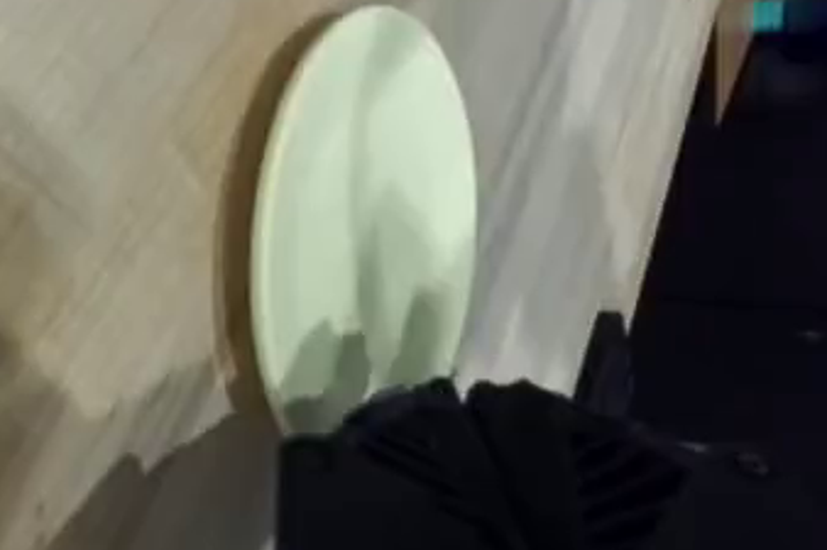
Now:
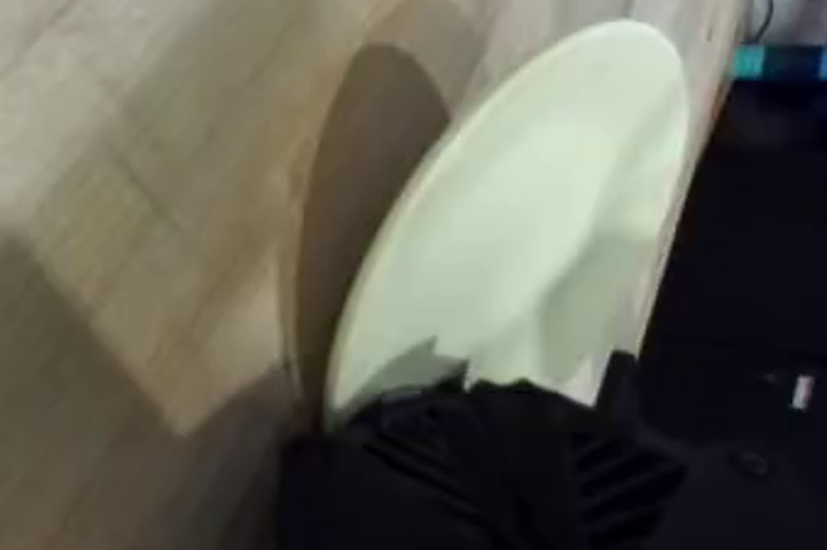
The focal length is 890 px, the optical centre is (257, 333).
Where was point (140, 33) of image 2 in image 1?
[1, 25]
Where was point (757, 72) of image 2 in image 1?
[777, 24]
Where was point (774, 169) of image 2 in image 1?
[800, 123]
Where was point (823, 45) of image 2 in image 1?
out of view
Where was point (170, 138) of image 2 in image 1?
[44, 120]
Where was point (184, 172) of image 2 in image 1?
[64, 151]
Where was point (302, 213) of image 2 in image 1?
[201, 186]
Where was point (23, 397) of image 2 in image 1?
out of view
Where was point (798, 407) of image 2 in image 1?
out of view
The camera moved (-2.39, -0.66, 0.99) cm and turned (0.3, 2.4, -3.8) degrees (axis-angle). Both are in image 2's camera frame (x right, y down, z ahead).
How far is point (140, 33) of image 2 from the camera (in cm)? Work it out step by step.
In image 1: (1, 25)
Lens distortion: small
With the camera's turn undone = (1, 25) rotated by (-0.3, -2.4, 3.8) degrees = (-18, 9)
Parallax in x = -18 - 140 = -158 px
Pixels from centre = -18 - 257 = -275 px
Depth = (focal length * move right - pixels from centre * move ahead) / parallax = (890 * (-2.39) - (-275) * 0.99) / (-158) = (-2127.1 - (-272.25)) / (-158) = -1854.85 / (-158) = 11.7 cm
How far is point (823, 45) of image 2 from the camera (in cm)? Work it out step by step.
In image 1: out of view, so can't triangulate
Estimated depth ~ 195.4 cm
